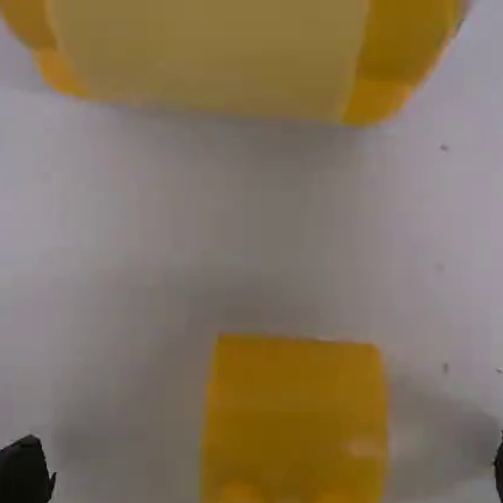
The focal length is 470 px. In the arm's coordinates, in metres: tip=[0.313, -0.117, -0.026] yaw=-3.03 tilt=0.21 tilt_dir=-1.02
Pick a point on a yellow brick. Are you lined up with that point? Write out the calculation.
Yellow brick: pixel (296, 418)
Spot straight below the gripper: (274, 460)
Offset right in the image ~ 0.005 m
Offset up in the image ~ 0.019 m
Image right, in the arm's axes = (cos(yaw), sin(yaw)) = (cos(-3.03), sin(-3.03)) = (-0.994, -0.111)
Image up, in the arm's axes = (-sin(yaw), cos(yaw)) = (0.111, -0.994)
Move = offset right * image right + offset up * image up = 0.005 * (-0.994, -0.111) + 0.019 * (0.111, -0.994) = (-0.003, -0.019) m
New position = tip + move = (0.313, -0.117) + (-0.003, -0.019) = (0.310, -0.136) m
Length of the move = sqrt((-0.003)**2 + (-0.019)**2) = 0.019 m
Lined up (within 0.02 m)? 0.019 < 0.02, so yes
